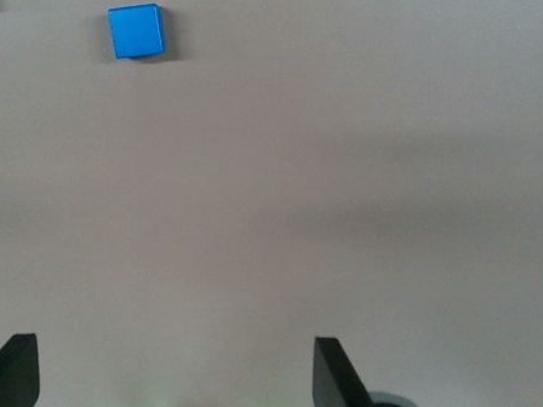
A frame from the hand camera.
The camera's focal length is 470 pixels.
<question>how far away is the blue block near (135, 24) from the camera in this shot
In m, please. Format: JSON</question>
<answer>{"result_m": 0.47}</answer>
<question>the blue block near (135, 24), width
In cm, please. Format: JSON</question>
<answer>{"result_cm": 5}</answer>
